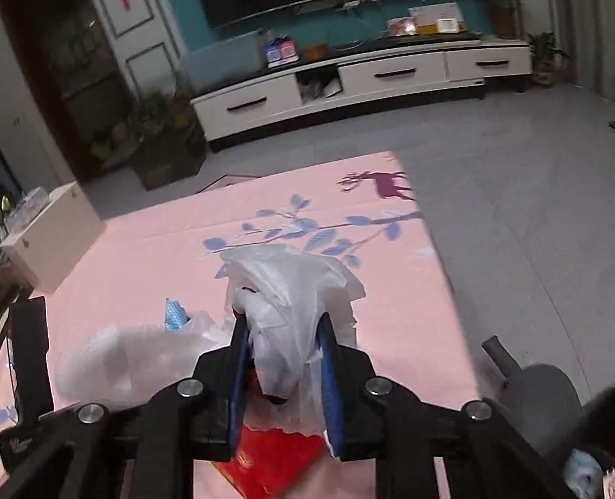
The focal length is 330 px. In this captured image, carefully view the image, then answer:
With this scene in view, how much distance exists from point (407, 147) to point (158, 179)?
1394 millimetres

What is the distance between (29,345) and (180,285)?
0.245 m

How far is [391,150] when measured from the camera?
4.615ft

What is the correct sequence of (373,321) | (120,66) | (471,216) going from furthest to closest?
1. (120,66)
2. (471,216)
3. (373,321)

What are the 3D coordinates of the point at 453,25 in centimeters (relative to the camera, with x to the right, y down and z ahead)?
(89.8, -132.5, 152.7)

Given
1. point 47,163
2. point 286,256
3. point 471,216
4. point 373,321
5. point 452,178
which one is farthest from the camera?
point 47,163

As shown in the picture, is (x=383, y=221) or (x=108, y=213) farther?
(x=108, y=213)

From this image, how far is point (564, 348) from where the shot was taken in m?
0.565

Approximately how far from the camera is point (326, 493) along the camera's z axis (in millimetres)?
188

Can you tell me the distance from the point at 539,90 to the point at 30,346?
249.8 centimetres

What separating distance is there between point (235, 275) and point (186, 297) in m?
0.285

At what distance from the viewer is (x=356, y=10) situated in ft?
5.213

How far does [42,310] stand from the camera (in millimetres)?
174

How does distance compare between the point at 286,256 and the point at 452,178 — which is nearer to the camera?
the point at 286,256

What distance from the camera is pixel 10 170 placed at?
2288mm

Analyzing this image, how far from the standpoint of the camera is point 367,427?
67 mm

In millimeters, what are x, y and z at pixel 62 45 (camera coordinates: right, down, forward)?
(-2033, -1717, 1835)

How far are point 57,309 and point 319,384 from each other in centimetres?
52.7

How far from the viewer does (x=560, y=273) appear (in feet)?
2.325

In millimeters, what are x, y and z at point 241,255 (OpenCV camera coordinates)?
(-25, 2, 124)

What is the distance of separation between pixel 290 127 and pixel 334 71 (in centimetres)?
42.3

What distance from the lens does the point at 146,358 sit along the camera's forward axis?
4.61 inches

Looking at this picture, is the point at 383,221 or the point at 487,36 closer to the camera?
the point at 383,221
